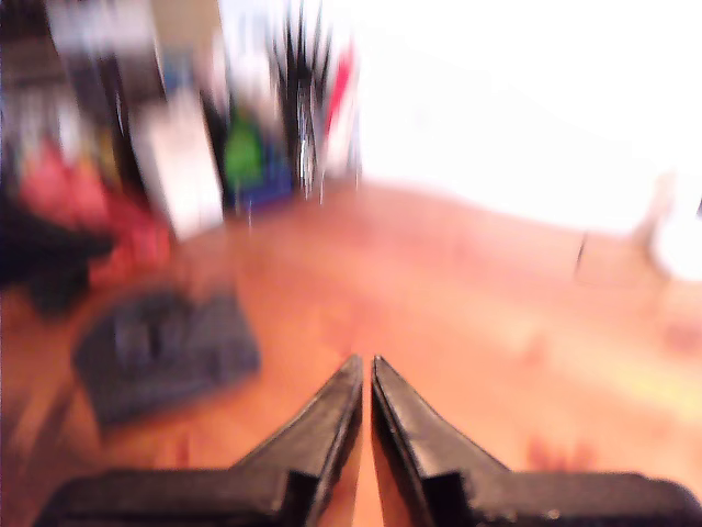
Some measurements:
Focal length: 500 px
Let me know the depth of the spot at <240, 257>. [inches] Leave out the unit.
27.5
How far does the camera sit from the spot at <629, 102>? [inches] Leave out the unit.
24.6
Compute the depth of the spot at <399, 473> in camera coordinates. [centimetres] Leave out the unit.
8.9
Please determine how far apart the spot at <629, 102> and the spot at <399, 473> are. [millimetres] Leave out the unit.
674
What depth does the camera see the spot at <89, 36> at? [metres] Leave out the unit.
0.665
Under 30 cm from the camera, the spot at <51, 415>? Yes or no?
no
